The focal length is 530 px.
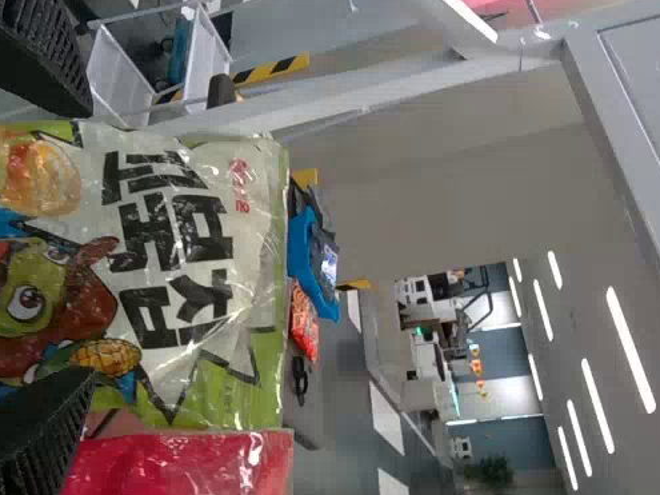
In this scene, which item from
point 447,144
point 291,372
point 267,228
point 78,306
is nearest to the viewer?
point 78,306

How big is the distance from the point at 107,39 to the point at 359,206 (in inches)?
46.92

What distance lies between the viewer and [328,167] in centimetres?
184.1

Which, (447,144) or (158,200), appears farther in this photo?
(447,144)

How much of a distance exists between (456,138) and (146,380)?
64.43 inches

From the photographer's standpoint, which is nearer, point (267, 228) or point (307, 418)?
point (267, 228)

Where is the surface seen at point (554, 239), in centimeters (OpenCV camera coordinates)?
(86.9, -3.2, 209.4)

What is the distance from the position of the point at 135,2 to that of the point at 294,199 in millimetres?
1597

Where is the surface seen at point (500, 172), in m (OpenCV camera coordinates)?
(0.567, -0.251, 1.783)

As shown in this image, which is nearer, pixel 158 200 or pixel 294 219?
pixel 158 200

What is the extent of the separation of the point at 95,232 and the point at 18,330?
0.165 feet

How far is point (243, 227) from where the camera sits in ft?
0.824

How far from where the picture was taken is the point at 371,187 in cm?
184.1

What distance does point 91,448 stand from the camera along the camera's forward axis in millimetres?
180

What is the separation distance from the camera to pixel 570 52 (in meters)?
0.253

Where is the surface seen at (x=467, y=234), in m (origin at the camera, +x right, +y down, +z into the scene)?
(0.526, -0.052, 2.060)

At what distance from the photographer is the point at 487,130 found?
5.547 feet

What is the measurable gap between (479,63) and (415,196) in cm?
163.4

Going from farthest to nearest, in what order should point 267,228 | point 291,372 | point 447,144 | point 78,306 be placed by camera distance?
point 447,144
point 291,372
point 267,228
point 78,306

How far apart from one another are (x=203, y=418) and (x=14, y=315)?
8.4 cm

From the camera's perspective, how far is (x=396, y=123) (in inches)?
70.92

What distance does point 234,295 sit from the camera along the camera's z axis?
0.775ft

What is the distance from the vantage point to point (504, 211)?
76.64 inches
